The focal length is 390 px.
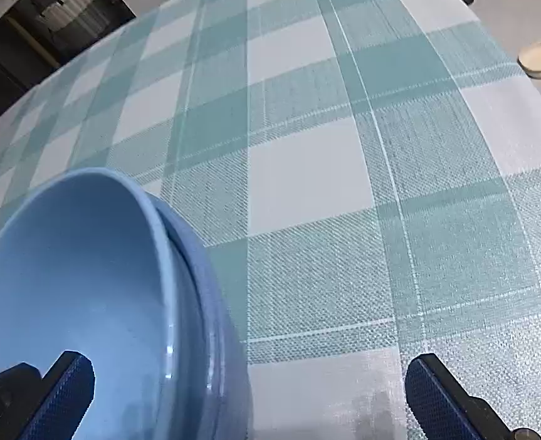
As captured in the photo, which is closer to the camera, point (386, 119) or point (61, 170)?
point (386, 119)

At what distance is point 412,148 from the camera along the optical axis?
8.29 inches

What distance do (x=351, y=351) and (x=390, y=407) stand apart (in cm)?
3.2

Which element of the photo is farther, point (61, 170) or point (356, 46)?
point (61, 170)

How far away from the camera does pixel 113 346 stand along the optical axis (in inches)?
7.33

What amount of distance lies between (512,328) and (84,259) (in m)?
0.208

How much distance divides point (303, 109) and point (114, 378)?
21.1 centimetres

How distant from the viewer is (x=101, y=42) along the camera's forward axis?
1.847 ft

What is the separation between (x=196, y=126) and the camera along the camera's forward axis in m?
0.305

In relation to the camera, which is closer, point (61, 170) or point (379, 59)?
point (379, 59)

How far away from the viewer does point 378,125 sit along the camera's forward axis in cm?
23.0

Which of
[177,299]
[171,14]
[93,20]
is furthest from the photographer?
[93,20]

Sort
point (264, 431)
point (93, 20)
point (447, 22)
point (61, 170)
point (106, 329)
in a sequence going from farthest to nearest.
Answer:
point (93, 20) > point (61, 170) > point (447, 22) > point (106, 329) > point (264, 431)

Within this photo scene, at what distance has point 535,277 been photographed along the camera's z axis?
0.147 meters

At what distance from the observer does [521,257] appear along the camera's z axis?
15.5 cm

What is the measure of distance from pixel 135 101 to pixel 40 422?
36.7cm

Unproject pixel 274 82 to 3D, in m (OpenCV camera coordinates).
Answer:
(0.004, -0.110, 0.294)

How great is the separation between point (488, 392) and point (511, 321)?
33 millimetres

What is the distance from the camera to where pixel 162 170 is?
295mm

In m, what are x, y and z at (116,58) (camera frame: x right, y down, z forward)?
(-0.211, -0.232, 0.478)

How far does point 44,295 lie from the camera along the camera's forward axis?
0.180 metres

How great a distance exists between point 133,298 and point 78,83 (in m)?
0.460

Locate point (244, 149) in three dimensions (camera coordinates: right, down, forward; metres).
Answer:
(-0.018, -0.049, 0.267)
